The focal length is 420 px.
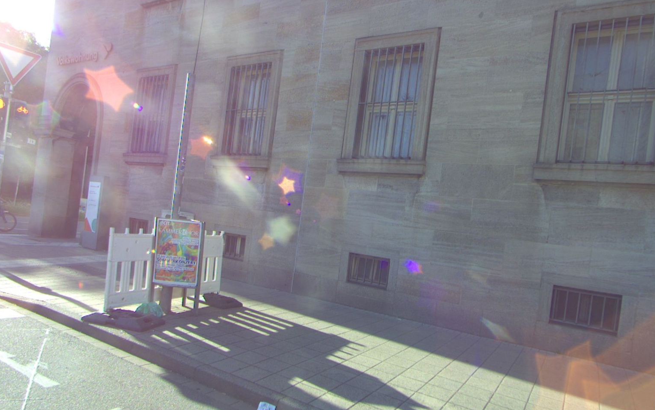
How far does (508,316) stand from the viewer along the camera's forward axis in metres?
6.22

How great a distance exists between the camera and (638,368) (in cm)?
532

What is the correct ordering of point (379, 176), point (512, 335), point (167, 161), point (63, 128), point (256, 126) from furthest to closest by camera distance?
1. point (63, 128)
2. point (167, 161)
3. point (256, 126)
4. point (379, 176)
5. point (512, 335)

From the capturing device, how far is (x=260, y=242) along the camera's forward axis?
8.86 m

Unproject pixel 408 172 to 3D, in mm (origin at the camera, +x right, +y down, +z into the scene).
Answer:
(1369, -519, 7199)

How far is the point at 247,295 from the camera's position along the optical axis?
7646mm

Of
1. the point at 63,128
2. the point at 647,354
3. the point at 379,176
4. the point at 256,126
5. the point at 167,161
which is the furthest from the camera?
the point at 63,128

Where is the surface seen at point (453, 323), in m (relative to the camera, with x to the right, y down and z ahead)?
(1.99, 1.80, 6.58)

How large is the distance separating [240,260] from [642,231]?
283 inches

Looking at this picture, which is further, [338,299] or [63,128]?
[63,128]

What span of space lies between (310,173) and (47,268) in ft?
18.6

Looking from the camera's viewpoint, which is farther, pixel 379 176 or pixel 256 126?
pixel 256 126

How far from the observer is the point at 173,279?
5.72 m

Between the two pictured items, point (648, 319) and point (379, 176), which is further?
point (379, 176)

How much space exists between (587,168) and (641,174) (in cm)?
61

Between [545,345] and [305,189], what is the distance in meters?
4.86

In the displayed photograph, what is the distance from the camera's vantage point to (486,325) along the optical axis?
250 inches

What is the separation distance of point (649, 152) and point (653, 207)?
0.81 meters

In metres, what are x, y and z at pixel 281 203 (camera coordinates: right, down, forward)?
(-0.94, -0.02, 8.65)

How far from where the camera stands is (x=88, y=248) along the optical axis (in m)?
11.5

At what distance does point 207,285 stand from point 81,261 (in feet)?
15.7

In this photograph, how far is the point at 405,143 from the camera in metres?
7.73

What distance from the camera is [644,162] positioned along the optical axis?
5.81 metres
